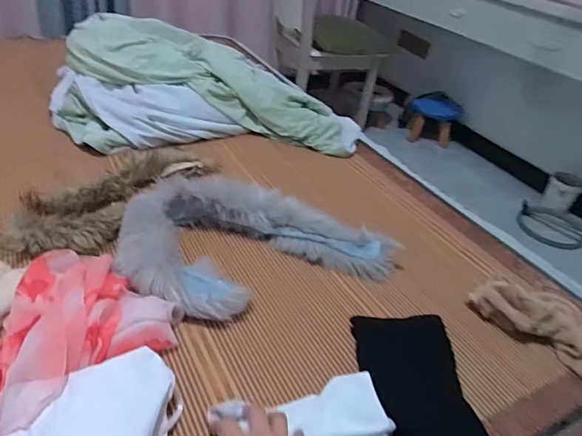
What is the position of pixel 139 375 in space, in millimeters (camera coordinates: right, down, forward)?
(-179, 185, 533)

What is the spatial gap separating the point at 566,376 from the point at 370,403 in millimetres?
320

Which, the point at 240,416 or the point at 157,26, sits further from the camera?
the point at 157,26

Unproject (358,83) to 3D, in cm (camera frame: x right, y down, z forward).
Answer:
(39.2, -78.9, 266.7)

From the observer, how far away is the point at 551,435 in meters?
0.61

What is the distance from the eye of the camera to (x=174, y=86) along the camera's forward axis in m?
1.16

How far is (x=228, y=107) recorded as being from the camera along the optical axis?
1.16 meters

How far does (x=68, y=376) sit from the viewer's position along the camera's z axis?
20.62 inches

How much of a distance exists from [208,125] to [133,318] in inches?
24.95

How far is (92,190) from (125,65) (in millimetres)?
489

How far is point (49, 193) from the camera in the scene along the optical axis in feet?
2.46

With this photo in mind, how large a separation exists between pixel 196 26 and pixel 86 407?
2.06 metres

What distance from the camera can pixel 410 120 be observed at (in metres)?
2.56

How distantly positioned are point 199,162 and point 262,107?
0.874 feet

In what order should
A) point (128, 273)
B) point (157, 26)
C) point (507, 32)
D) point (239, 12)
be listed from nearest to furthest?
point (128, 273), point (157, 26), point (507, 32), point (239, 12)

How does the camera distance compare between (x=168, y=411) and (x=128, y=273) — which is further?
(x=128, y=273)

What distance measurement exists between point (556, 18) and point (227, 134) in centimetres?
142.5

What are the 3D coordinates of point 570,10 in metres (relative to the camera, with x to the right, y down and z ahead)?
(1.032, -0.766, 1.703)

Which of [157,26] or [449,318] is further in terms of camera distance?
[157,26]

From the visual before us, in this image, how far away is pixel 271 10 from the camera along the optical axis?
2.20 metres

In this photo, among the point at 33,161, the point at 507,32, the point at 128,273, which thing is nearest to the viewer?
the point at 128,273

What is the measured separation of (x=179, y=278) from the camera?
0.67m

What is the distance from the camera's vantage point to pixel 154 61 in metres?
1.19
